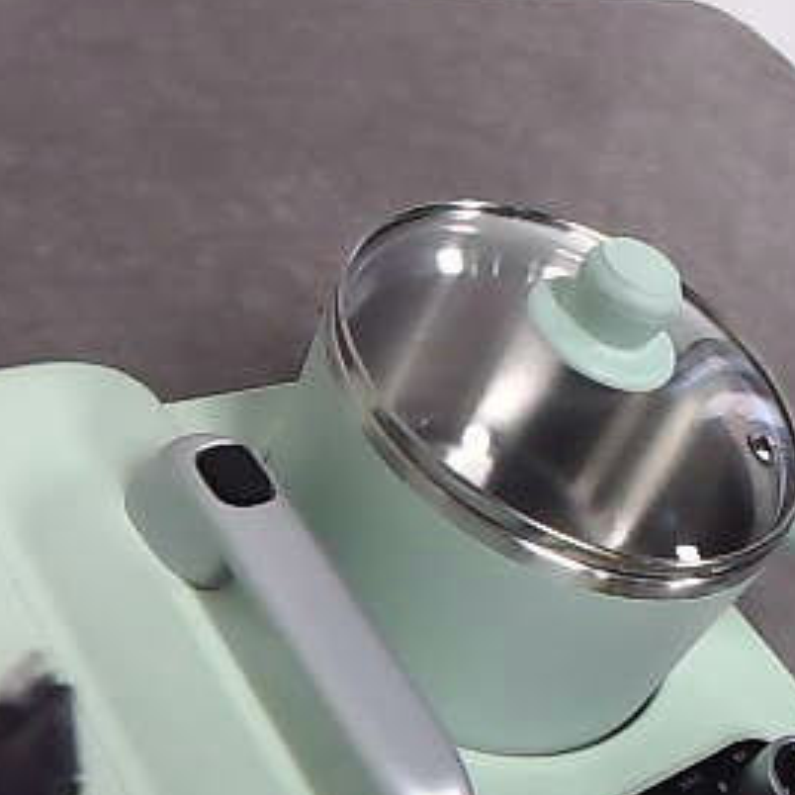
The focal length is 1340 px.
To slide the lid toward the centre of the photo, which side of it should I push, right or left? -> right
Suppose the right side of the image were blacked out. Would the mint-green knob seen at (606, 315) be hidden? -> yes
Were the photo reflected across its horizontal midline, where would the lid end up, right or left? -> right
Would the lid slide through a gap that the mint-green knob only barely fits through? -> no
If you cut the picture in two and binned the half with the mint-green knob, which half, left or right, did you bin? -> right
